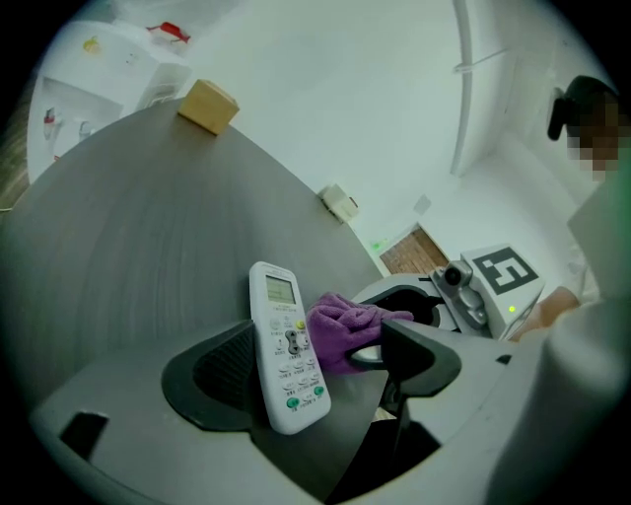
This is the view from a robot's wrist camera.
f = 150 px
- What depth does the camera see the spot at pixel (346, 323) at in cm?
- From where the picture was taken, the spot at pixel (346, 323) is about 10 cm away.
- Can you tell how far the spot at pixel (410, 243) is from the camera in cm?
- The z-distance from the camera to the spot at pixel (410, 243) is 171 cm.
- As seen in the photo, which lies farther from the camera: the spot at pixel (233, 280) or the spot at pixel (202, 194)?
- Of the two, the spot at pixel (233, 280) and the spot at pixel (202, 194), the farther is the spot at pixel (202, 194).
